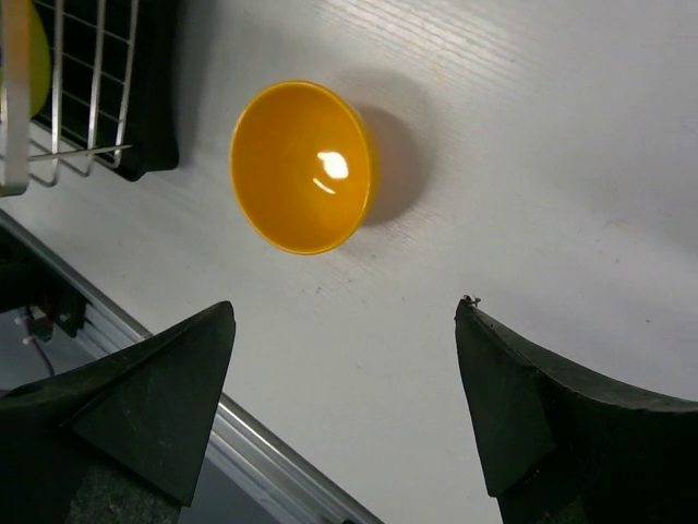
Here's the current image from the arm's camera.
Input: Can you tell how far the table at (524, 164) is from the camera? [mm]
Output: Looks like 267 mm.
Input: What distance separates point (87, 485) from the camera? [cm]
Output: Estimated at 7.1 cm.
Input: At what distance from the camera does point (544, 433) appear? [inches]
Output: I'd say 3.0 in.
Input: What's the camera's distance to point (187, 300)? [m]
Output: About 0.452 m.
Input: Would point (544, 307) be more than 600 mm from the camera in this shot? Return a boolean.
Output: false
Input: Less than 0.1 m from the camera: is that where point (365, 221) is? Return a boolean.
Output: false
